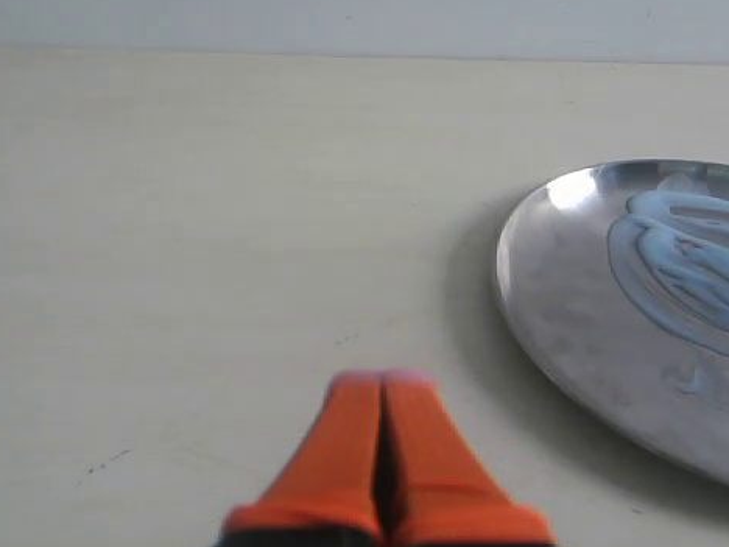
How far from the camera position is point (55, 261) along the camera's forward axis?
418 millimetres

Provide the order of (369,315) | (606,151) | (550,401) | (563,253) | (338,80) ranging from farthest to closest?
1. (338,80)
2. (606,151)
3. (563,253)
4. (369,315)
5. (550,401)

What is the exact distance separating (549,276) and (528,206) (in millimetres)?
52

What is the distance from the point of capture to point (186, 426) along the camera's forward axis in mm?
332

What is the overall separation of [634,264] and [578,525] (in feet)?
0.56

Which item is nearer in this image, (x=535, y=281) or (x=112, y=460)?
(x=112, y=460)

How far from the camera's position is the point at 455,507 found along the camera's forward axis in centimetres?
8.2

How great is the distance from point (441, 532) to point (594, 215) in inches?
15.78

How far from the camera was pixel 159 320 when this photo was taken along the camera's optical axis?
15.09 inches

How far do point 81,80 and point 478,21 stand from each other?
0.32 meters

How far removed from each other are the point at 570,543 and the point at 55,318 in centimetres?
25.8

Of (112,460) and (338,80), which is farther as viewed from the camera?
(338,80)

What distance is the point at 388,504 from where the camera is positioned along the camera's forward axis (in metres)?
0.10

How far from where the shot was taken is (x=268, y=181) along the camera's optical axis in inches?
19.06

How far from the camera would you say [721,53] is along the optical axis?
63.8 centimetres

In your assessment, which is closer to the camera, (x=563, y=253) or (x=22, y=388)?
(x=22, y=388)

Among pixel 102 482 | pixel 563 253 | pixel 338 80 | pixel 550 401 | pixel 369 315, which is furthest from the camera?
pixel 338 80

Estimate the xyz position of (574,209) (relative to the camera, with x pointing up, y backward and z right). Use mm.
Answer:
(38, -452, 124)

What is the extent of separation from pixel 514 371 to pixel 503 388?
0.042 feet

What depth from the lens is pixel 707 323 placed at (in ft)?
1.26

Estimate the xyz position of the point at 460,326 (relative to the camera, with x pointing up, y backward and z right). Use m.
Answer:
(-0.026, -0.382, 0.048)

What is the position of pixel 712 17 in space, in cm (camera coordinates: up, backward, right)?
(21.0, -62.0, 28.6)

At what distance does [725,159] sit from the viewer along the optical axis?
0.51 meters
